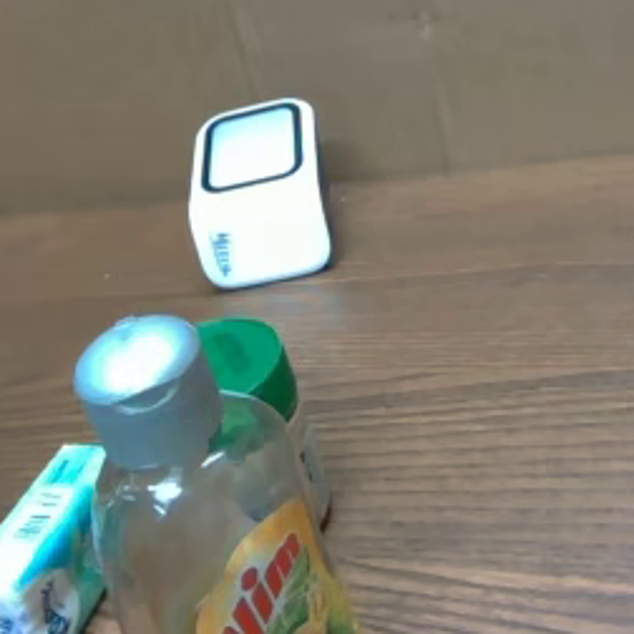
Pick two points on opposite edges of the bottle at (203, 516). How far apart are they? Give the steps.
Real size: about 5.5 cm
Edge pixels: (95, 555), (304, 481)
Size in pixels = sqrt((304 - 95)^2 + (555 - 481)^2) = 222 px
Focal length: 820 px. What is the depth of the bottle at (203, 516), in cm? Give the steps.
Depth = focal length * real size / size in pixels = 820 * 5.5 / 222 = 20.3 cm
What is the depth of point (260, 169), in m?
0.548
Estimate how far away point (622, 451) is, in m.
0.337
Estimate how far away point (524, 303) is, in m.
0.450
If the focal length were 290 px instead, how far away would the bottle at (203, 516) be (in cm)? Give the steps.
Depth = focal length * real size / size in pixels = 290 * 5.5 / 222 = 7.2 cm
